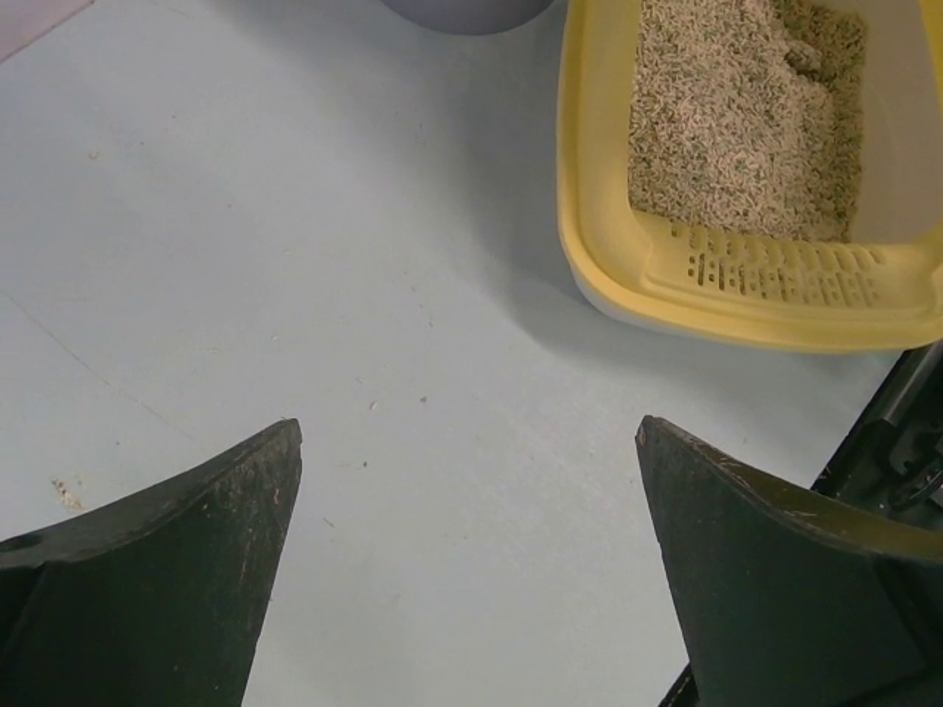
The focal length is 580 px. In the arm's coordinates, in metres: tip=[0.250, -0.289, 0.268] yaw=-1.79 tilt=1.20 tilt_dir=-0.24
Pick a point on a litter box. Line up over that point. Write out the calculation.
Litter box: pixel (865, 293)
Spot straight below the gripper: (455, 502)
Error right in the picture ≈ 0.250 m
Error up in the picture ≈ 0.117 m
Picture right, in the arm's axes = (cos(yaw), sin(yaw)) = (cos(-1.79), sin(-1.79)) = (-0.217, -0.976)
Picture up, in the arm's axes = (-sin(yaw), cos(yaw)) = (0.976, -0.217)
Move = error right · picture right + error up · picture up = 0.250 · (-0.217, -0.976) + 0.117 · (0.976, -0.217) = (0.060, -0.269) m
Goal = tip + move = (0.250, -0.289) + (0.060, -0.269) = (0.310, -0.558) m
Distance to move = √(0.060² + (-0.269)²) = 0.276 m
Lined up before moving (within 0.02 m)? 0.276 ≥ 0.02, so no
